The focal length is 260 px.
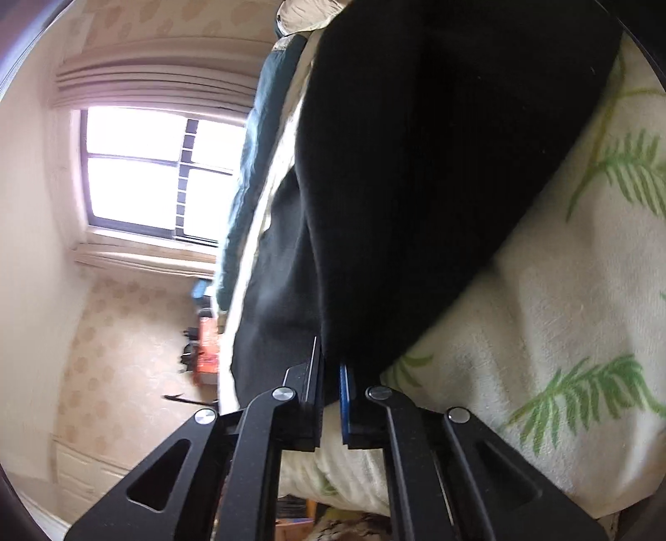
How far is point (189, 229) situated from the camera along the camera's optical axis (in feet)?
6.67

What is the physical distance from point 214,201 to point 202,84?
1.02m

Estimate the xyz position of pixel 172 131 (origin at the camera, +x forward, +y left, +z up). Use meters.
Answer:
(1.368, 1.216, 1.100)

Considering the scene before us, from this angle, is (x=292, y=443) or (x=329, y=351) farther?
(x=329, y=351)

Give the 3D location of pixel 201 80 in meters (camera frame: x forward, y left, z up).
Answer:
(1.025, 0.814, 1.204)

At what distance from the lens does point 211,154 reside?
157.3 cm

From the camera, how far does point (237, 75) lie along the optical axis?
1.09 meters

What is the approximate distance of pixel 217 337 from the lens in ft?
6.57

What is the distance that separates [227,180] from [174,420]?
2116mm

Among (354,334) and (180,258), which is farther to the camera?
(180,258)

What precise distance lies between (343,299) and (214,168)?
2.02 metres

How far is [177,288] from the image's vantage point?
8.006 feet

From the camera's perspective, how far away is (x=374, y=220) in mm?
97

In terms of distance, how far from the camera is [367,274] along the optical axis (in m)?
0.10

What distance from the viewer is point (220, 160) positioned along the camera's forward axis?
1.63m

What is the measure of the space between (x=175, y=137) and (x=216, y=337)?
5.495 ft

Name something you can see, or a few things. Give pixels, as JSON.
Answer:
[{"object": "window", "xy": [158, 174]}, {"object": "pants", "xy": [416, 166]}, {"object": "bed", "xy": [541, 333]}]

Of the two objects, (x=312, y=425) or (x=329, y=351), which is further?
(x=329, y=351)
